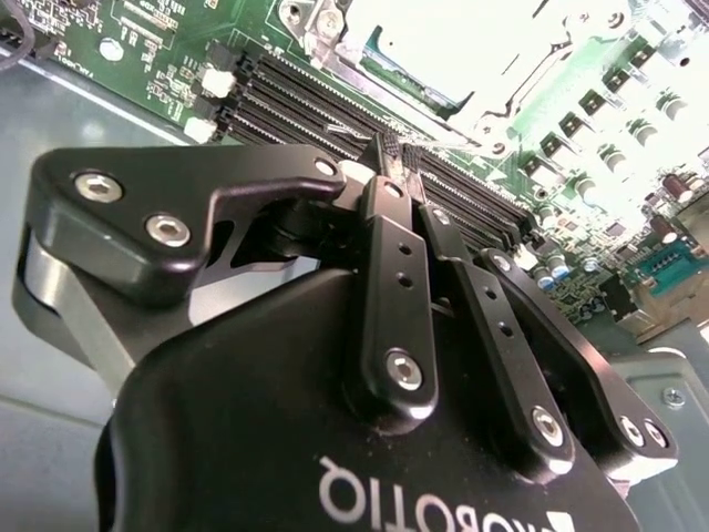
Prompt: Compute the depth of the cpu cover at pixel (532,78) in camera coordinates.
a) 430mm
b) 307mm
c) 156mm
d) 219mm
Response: c)

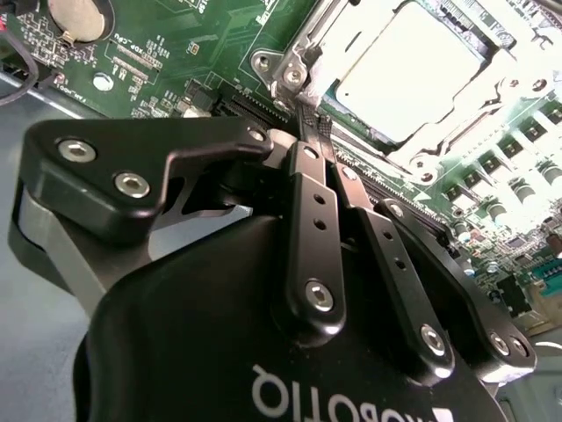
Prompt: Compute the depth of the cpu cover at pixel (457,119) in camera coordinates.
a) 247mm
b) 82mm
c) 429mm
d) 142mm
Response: d)

